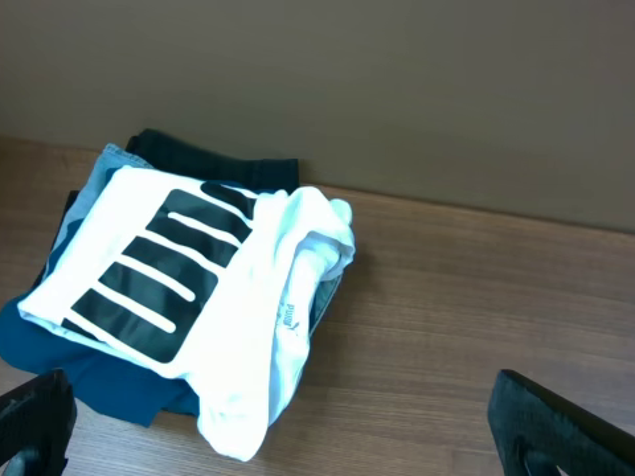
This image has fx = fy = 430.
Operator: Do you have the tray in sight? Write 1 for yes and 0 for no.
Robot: 0
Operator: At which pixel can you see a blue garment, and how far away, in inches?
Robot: column 119, row 377, 12.8 inches
